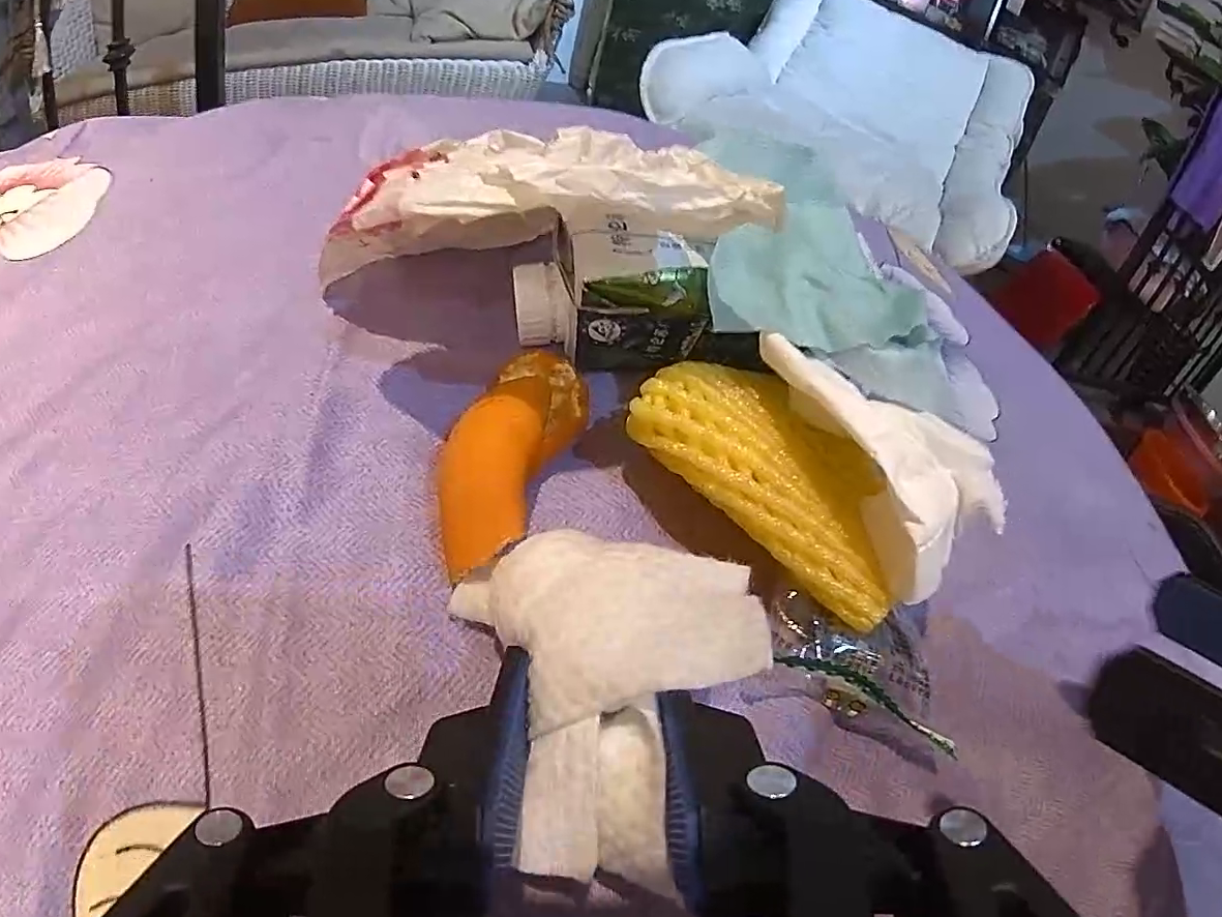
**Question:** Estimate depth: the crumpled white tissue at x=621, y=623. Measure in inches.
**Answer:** 4.5 inches

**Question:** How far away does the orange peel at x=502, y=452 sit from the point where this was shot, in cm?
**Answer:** 15.0 centimeters

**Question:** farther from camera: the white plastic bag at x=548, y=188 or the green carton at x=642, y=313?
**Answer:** the green carton

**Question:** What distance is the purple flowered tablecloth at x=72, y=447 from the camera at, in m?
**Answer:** 0.138 meters

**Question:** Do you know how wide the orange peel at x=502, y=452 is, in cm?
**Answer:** 2.5 centimeters

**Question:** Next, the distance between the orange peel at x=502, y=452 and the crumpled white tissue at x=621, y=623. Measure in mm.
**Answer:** 56 millimeters

